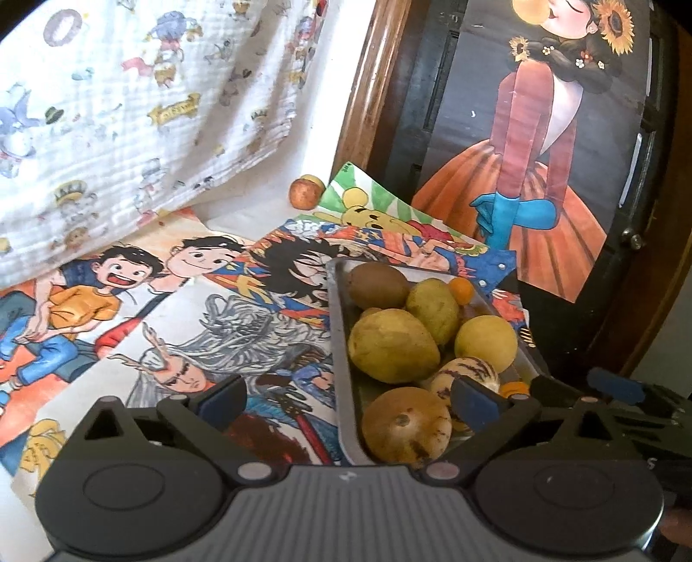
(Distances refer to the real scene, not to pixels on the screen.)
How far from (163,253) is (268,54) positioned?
13.03 inches

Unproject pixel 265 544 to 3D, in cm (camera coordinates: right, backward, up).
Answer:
(-1.3, -3.9, -3.9)

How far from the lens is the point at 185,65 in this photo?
0.783 ft

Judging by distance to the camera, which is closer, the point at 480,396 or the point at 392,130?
the point at 480,396

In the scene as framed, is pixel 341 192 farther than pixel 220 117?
Yes

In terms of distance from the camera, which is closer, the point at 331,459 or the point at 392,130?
the point at 331,459

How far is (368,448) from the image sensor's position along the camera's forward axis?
0.571 ft

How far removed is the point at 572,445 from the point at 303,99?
2.248 ft

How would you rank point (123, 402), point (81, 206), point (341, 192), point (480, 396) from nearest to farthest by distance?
point (480, 396), point (123, 402), point (81, 206), point (341, 192)

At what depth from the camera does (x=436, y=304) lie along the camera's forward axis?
28.4 cm

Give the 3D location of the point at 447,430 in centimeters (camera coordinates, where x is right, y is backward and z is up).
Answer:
(5.6, -16.4, -7.4)

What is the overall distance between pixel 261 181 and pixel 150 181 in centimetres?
29.4

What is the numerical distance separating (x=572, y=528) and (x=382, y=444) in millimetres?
140

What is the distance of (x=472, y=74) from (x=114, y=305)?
3.048 ft

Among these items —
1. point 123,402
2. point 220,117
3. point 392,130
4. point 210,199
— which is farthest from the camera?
point 392,130

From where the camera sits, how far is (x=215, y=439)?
69mm

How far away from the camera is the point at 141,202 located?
285mm

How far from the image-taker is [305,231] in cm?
49.8

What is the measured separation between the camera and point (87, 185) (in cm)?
20.3

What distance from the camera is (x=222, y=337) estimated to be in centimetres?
23.4

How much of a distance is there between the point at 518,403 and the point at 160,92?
0.371 metres

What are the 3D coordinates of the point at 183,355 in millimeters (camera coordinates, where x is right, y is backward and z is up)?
(-119, -207, -40)

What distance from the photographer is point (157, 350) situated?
0.661 ft
